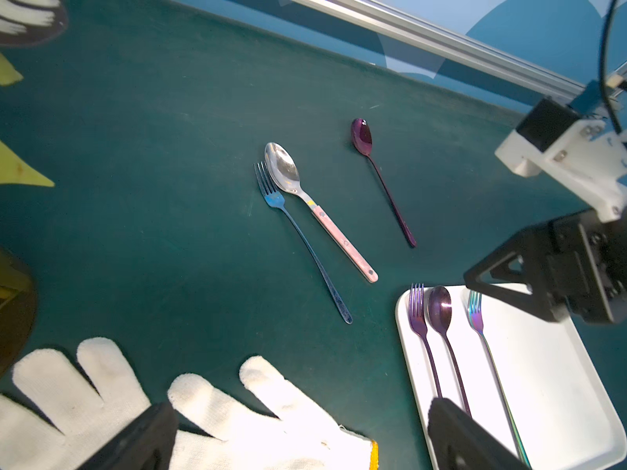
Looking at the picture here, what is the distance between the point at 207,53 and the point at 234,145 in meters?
0.162

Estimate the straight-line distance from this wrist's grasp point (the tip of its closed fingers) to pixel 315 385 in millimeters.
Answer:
182

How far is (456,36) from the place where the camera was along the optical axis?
54.9cm

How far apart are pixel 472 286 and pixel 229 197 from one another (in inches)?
10.50

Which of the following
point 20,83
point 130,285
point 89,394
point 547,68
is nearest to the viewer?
point 89,394

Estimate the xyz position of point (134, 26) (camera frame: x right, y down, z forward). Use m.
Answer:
(-0.250, -0.271, 0.372)

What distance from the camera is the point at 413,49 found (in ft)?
1.840

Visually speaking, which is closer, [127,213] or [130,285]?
[130,285]

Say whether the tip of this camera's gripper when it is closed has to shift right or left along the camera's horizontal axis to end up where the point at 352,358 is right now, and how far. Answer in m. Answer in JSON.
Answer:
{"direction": "right", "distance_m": 0.045}

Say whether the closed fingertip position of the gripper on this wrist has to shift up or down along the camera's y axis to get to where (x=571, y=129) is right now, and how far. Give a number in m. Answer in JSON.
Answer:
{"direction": "up", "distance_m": 0.120}

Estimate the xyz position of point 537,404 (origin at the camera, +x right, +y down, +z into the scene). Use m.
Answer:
(0.280, 0.199, 0.330)

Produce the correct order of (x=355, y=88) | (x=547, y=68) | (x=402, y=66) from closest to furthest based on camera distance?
1. (x=355, y=88)
2. (x=402, y=66)
3. (x=547, y=68)

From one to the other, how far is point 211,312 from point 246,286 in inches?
1.63

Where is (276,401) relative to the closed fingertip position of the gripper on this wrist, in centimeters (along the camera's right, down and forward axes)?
(-3.0, 8.6, 13.9)

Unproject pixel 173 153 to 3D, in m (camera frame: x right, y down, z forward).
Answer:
(-0.166, -0.089, 0.308)

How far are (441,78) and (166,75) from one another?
0.557 meters

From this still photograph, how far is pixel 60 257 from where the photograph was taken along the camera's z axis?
8.90 inches

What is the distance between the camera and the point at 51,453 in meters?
0.170

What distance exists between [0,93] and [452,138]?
2.096 ft

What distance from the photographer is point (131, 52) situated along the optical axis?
351mm

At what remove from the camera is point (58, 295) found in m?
0.214

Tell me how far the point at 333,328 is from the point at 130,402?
191 mm

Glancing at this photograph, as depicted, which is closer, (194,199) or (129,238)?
(129,238)

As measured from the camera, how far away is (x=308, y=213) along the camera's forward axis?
0.336m

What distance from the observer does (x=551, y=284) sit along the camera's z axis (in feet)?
0.622

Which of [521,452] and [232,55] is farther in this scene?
[232,55]

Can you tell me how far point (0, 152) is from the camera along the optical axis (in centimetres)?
24.6
